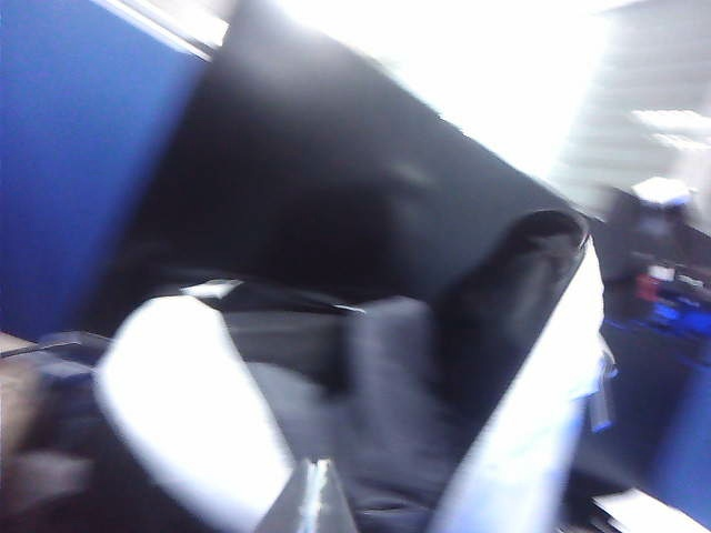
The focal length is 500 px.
The real-world distance between the spot at (19, 291) and the spot at (79, 139) is approximately 180 millimeters.
